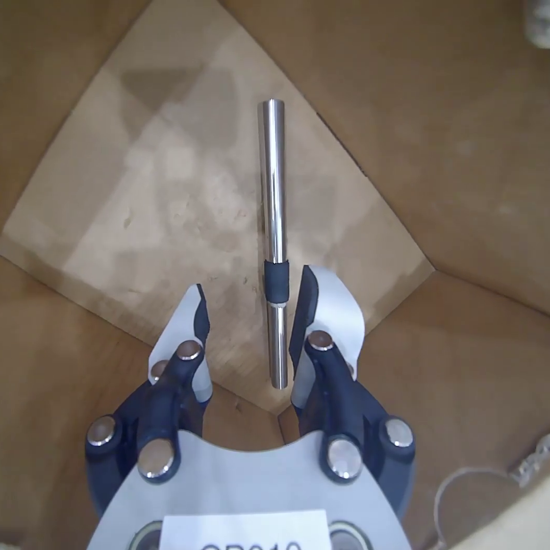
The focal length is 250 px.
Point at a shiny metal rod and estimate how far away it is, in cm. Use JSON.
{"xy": [274, 198], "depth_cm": 17.6}
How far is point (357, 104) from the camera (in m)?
0.135
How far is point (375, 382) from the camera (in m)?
0.231
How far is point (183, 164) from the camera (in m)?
0.171
